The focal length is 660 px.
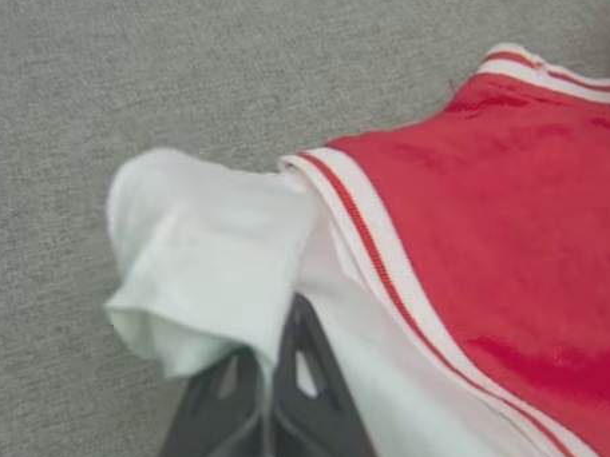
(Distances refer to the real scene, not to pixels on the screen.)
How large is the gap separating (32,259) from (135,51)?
0.280ft

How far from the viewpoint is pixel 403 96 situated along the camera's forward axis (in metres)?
0.225

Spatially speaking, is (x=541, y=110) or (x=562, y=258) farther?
(x=541, y=110)

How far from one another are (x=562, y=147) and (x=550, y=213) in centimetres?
2.7

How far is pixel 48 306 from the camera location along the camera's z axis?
0.555ft

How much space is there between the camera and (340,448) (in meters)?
0.074

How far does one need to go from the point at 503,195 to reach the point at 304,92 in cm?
7.1

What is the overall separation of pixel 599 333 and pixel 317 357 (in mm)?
123

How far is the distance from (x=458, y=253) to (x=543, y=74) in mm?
84

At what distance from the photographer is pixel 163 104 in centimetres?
21.0

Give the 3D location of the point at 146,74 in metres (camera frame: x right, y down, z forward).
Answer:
(-0.053, -0.051, 0.217)

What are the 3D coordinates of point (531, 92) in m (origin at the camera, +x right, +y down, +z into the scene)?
(0.075, -0.045, 0.228)

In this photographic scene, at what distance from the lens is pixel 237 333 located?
8.6 cm

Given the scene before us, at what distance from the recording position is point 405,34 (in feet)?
0.797

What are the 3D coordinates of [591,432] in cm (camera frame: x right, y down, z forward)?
(7.2, 5.1, 16.7)

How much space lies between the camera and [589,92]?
235 mm

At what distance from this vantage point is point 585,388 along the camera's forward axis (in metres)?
0.178

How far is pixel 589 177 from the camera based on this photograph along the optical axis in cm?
21.5

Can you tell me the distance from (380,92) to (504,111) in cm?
4.1
